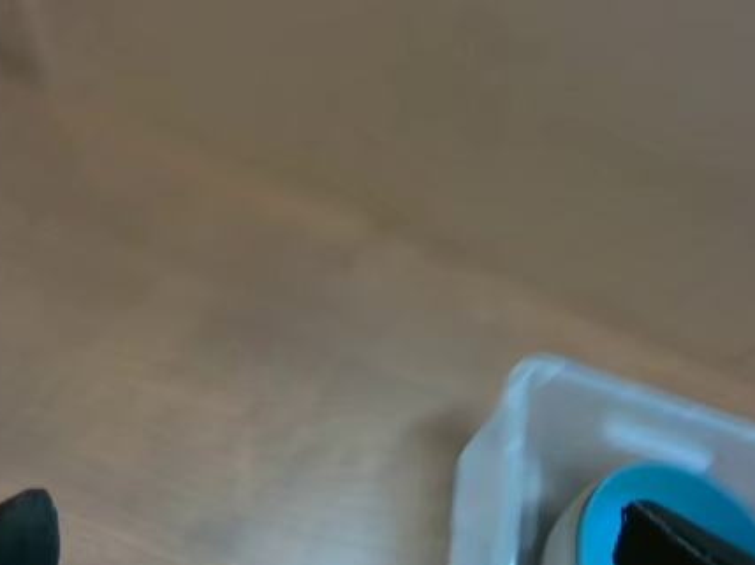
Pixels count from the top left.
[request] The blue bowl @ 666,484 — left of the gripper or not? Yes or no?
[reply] No.
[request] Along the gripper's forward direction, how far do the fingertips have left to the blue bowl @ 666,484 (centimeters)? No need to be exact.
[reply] 26 cm.
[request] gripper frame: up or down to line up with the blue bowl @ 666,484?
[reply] Down.
